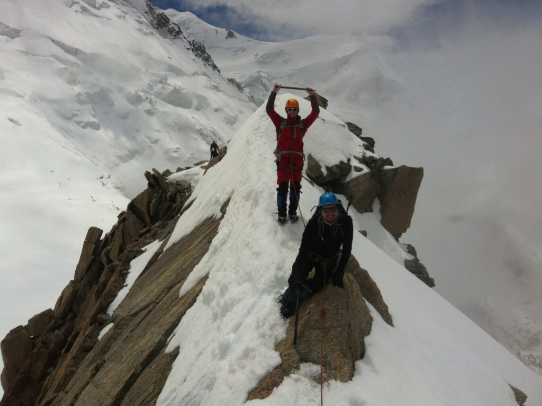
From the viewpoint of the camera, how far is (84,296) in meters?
14.6

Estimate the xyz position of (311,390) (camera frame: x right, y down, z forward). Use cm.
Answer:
(43, 201, 322)

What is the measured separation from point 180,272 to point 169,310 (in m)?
1.48

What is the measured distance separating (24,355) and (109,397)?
1141 cm

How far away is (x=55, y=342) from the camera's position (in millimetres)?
12273

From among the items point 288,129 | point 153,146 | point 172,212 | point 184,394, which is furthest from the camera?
point 153,146

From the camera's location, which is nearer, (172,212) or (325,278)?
(325,278)

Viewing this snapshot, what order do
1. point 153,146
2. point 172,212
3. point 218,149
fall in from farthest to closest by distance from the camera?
1. point 153,146
2. point 218,149
3. point 172,212

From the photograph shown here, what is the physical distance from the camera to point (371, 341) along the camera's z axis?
14.2ft

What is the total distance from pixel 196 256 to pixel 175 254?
6.72 ft

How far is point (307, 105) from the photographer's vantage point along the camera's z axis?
17.6 metres

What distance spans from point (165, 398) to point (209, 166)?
660 inches

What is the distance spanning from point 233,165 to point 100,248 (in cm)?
1067

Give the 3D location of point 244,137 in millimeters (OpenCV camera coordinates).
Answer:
(-1280, -3220, 14734)

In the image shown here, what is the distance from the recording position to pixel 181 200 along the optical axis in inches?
744

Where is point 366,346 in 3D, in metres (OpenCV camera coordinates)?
(1.33, 1.99, 4.18)

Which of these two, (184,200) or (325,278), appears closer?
(325,278)

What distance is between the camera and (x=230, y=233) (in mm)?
7082

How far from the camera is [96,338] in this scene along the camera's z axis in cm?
907

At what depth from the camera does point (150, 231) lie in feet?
54.5

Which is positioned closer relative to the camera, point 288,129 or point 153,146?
point 288,129

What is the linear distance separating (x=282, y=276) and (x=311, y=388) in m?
1.73

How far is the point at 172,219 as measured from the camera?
1652 centimetres
